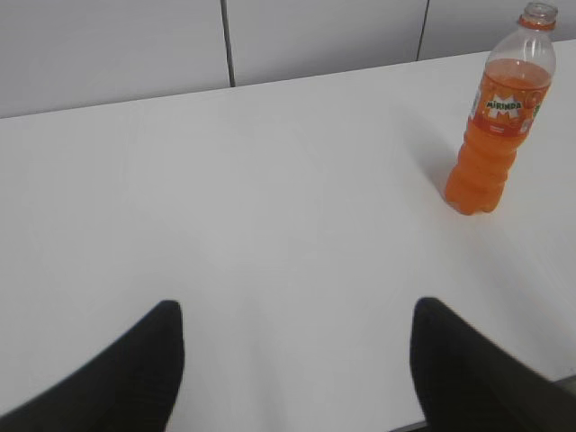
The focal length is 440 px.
How far are the surface at 301,113 and the surface at 121,360 from each other?
a: 61 centimeters
b: 110 centimeters
a

What depth would a depth sensor at the camera report for the surface at 126,379?
a: 15 centimeters
b: 46 centimeters
c: 8 centimeters
d: 26 centimeters
c

Along the viewing direction, how far away is the surface at 338,286?
a: 111 centimeters
b: 177 centimeters
c: 69 centimeters
d: 43 centimeters
d

How far away from the viewer does the surface at 103,18 sit?
a: 246 centimeters
b: 485 centimeters
c: 125 centimeters
d: 63 centimeters
d

